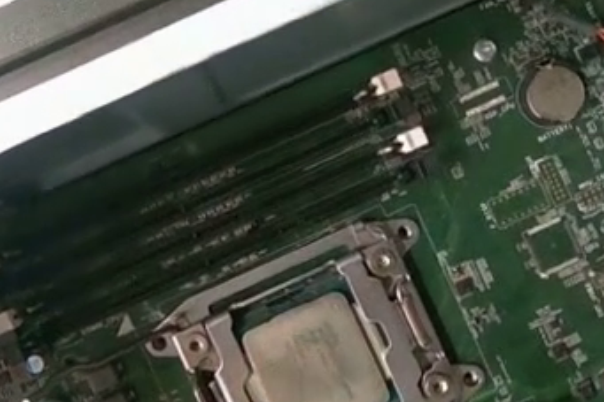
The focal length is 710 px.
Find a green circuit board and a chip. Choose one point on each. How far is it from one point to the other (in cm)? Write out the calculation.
Green circuit board: pixel (562, 268), depth ≈ 24.5 cm
Chip: pixel (310, 356), depth ≈ 23.7 cm
Difference across the image ≈ 9.3 cm
Depth difference = 24.5 − 23.7 = 0.8 cm
Distance = √(difference across the image² + depth difference²) = √(9.3² + 0.8²) = 9.3 cm
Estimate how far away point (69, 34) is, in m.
0.097
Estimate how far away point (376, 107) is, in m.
0.239
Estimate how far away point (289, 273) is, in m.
0.244
